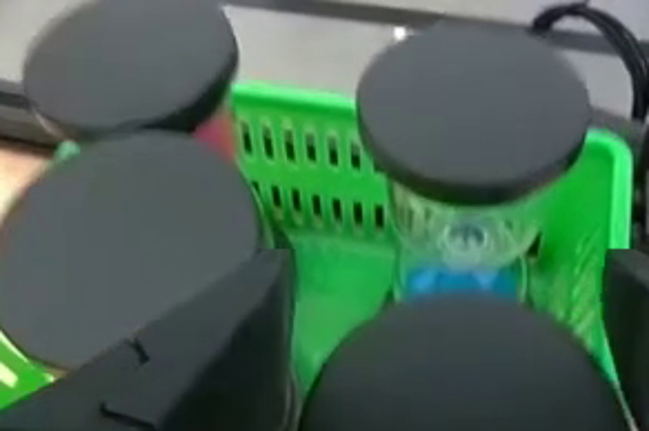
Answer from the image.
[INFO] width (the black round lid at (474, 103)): 4.7 cm
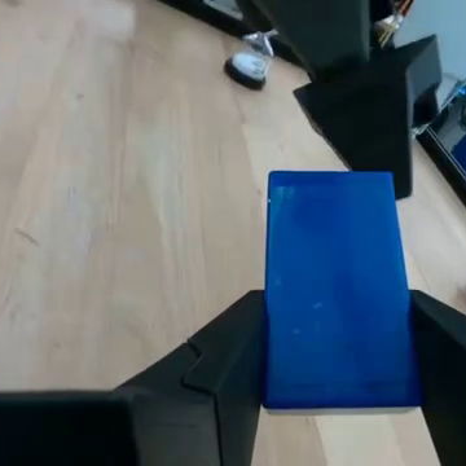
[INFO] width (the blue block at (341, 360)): 3.4 cm
